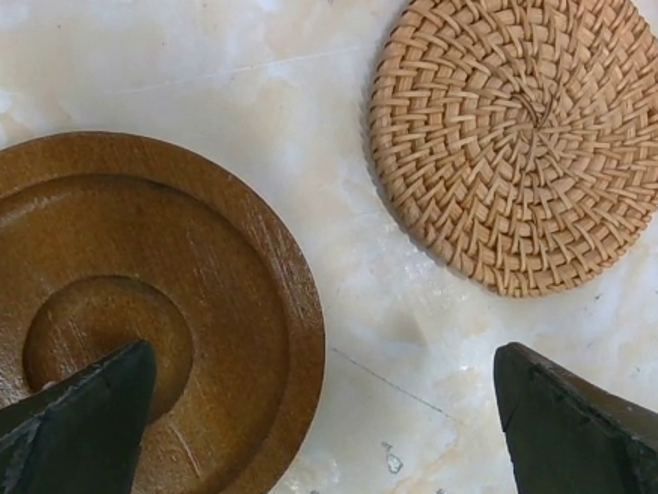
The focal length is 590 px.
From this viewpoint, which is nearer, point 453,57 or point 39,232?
point 39,232

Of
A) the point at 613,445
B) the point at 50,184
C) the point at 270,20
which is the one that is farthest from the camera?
the point at 270,20

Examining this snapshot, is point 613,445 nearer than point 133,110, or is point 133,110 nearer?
point 613,445

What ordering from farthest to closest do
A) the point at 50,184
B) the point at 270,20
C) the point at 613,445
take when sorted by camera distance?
the point at 270,20
the point at 50,184
the point at 613,445

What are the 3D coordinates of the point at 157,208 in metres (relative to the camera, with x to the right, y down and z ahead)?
(-0.043, -0.009, 0.147)

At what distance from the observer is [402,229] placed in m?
0.17

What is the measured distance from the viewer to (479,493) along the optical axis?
0.18m

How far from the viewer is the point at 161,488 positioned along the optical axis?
149 mm

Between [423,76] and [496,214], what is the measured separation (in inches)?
1.74

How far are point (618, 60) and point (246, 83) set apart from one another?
11.1 centimetres

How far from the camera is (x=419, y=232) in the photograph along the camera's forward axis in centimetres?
16.7

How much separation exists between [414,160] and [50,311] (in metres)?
0.10

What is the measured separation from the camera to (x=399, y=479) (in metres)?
0.17

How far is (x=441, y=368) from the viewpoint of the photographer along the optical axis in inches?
6.85

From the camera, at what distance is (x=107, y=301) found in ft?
0.48

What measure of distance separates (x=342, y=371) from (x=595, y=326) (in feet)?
0.27

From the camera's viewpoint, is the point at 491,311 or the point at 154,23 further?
the point at 491,311

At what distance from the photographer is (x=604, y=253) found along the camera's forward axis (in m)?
0.18

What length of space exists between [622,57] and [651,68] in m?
0.01

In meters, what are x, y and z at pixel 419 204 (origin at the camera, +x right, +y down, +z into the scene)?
(0.025, -0.012, 0.167)

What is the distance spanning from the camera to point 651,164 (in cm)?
18.2

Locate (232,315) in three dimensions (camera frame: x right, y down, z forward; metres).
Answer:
(-0.025, 0.018, 0.152)

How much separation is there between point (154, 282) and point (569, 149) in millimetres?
125
